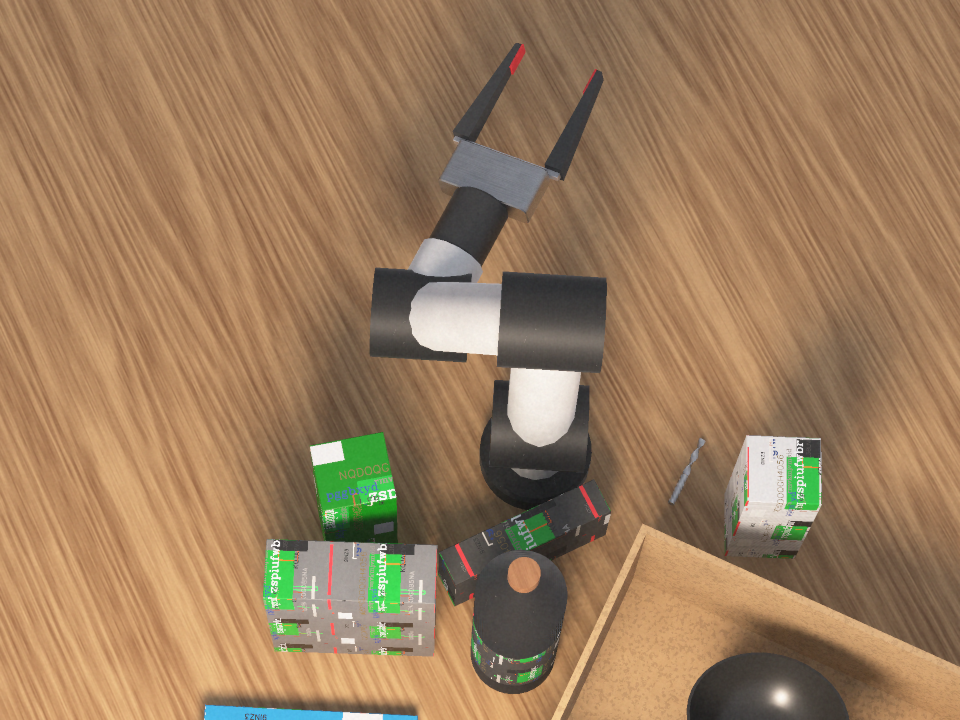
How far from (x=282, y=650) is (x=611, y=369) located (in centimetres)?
46.4

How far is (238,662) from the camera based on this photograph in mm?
2665

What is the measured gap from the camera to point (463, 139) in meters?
2.674

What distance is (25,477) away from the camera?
272.8 centimetres

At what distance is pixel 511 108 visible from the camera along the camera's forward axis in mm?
2886

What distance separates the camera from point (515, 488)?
2.699 metres

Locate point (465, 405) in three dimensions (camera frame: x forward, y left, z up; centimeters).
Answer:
(276.6, 1.5, -4.9)

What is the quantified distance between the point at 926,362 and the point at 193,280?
796mm

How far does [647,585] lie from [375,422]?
336 millimetres

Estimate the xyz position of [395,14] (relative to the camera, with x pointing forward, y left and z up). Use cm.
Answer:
(292.3, 9.5, 38.9)

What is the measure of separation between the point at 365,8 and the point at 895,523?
2.710 ft

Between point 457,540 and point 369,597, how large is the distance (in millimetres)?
261

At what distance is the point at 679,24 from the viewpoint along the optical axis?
2.926 m

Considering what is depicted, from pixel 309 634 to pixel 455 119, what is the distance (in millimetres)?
628

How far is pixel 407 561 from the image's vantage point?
2482 millimetres

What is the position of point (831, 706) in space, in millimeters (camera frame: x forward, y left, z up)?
(2515, -341, -336)

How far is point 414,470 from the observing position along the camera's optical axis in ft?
8.989

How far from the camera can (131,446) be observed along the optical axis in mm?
2742
